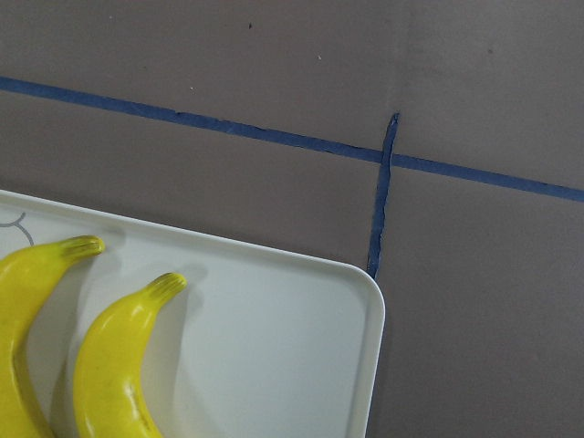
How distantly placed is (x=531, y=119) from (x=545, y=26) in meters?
0.090

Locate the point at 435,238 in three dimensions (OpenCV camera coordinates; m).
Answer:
(0.113, 0.014, 0.335)

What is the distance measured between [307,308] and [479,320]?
13.6cm

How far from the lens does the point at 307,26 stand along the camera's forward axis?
1.130 ft

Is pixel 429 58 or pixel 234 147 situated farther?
pixel 429 58

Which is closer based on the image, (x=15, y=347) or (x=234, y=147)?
(x=15, y=347)

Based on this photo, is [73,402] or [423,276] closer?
[73,402]

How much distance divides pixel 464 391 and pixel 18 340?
1.031ft

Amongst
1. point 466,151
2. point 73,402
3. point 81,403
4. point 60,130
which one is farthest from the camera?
point 466,151

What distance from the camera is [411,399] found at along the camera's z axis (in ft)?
1.038

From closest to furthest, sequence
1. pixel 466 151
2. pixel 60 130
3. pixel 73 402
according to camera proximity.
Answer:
1. pixel 73 402
2. pixel 60 130
3. pixel 466 151

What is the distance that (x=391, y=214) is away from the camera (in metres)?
0.333

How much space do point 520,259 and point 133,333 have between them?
0.975 ft

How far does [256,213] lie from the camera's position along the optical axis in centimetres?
32.0

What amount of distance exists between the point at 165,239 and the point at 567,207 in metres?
0.325

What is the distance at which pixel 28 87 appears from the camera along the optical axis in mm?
312

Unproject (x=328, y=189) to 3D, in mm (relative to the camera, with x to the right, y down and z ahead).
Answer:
(28, -25, 329)

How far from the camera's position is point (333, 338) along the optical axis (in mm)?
313

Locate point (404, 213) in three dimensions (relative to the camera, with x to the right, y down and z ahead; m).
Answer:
(0.088, -0.007, 0.334)

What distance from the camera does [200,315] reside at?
0.999ft

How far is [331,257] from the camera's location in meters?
0.323

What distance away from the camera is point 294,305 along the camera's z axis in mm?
312

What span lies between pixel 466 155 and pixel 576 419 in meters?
0.225
